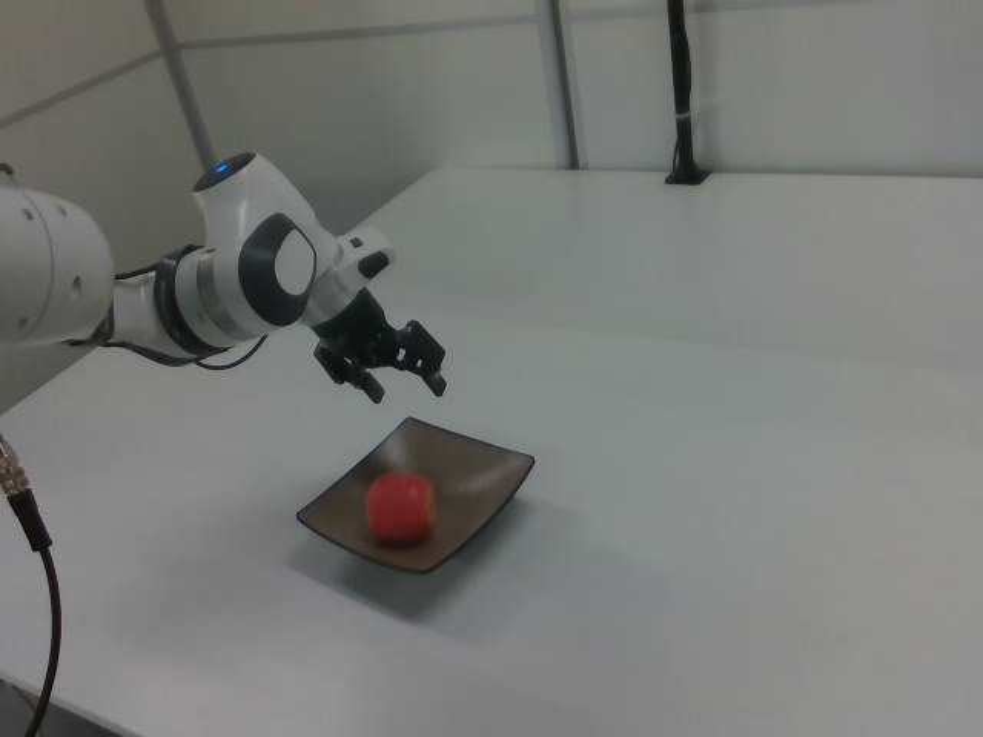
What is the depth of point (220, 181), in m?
0.86
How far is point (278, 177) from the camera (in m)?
0.90
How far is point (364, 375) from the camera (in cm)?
110.6
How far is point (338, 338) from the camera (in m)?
0.99
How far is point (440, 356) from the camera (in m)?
1.04
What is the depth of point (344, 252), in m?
0.96
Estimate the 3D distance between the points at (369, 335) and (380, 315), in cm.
2.7
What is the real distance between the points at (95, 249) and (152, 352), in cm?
24.3
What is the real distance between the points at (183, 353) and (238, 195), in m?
0.16
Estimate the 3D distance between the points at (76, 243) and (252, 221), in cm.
23.5
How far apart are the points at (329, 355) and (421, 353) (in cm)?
12.6
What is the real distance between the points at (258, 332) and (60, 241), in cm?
25.4
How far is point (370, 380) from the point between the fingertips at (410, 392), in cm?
5.1
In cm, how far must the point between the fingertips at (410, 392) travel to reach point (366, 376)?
5.6
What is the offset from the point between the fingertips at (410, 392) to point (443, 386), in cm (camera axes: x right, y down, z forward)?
4.0, -0.8, -3.9
